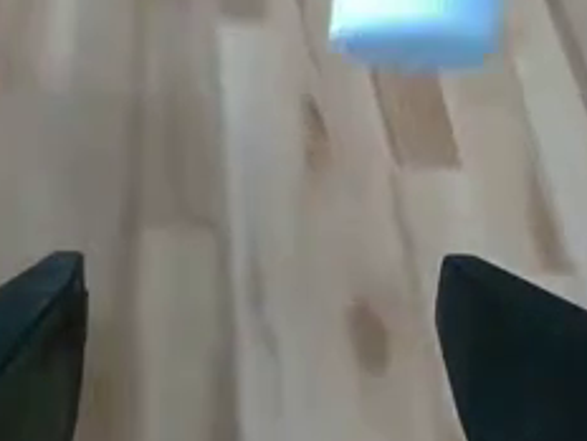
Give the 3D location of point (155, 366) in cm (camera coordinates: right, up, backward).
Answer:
(-6.4, -6.6, -37.6)

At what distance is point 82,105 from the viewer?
440 mm

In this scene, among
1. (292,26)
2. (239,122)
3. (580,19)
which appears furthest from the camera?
(580,19)

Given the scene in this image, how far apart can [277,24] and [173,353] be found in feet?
0.73

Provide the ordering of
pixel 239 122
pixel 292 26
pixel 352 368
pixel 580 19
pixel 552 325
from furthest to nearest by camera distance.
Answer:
pixel 580 19 > pixel 292 26 > pixel 239 122 > pixel 352 368 > pixel 552 325

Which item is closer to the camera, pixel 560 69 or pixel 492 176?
pixel 492 176

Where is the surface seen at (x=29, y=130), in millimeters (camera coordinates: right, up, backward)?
(-142, 48, -425)

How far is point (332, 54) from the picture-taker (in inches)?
19.49

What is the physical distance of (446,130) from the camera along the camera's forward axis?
1.584ft

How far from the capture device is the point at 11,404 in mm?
72

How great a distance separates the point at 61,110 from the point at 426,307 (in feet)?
0.71

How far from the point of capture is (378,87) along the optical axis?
1.602 feet

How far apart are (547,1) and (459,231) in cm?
20.6

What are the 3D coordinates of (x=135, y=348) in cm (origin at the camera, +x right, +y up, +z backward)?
(-7.4, -5.8, -37.8)

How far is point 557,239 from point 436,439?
13.7 centimetres

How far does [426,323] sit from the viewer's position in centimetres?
41.6

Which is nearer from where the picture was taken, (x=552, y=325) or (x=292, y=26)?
(x=552, y=325)

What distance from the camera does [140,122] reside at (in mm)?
442

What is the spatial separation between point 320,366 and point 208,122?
14.7 cm

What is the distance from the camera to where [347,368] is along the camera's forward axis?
1.298 feet

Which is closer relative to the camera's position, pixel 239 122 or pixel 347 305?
pixel 347 305

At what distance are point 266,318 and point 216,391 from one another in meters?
0.04

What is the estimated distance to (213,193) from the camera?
0.43 m
